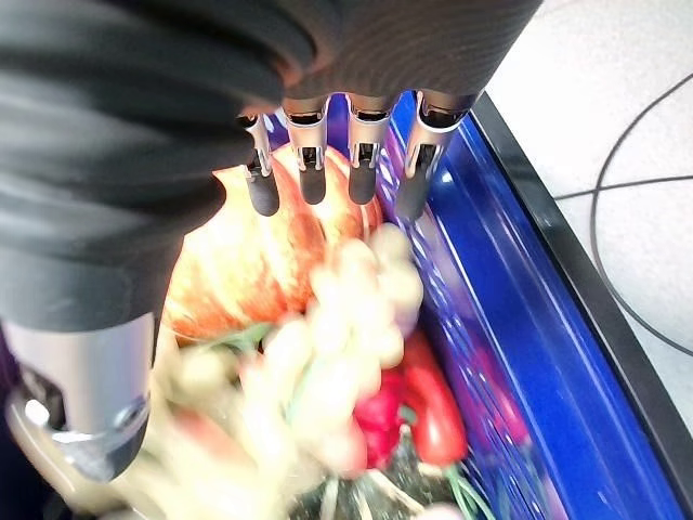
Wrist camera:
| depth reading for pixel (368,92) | 9 centimetres |
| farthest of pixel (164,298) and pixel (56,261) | pixel (164,298) |
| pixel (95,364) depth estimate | 6 centimetres |
